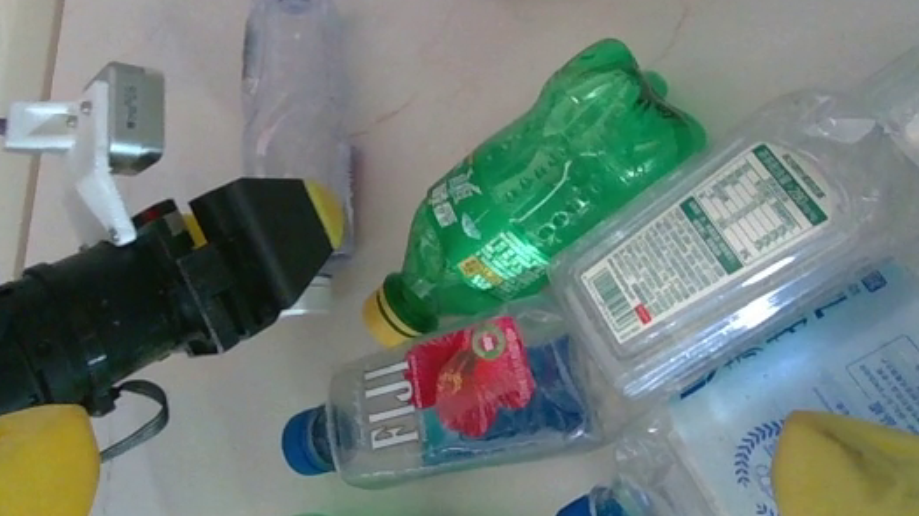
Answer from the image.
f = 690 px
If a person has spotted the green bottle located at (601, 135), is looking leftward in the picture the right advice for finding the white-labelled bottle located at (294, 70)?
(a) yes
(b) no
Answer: (a) yes
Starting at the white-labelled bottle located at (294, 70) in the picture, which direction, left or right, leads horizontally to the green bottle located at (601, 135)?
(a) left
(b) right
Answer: (b) right
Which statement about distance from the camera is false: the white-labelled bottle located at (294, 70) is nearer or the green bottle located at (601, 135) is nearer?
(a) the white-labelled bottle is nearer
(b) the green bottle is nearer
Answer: (a) the white-labelled bottle is nearer
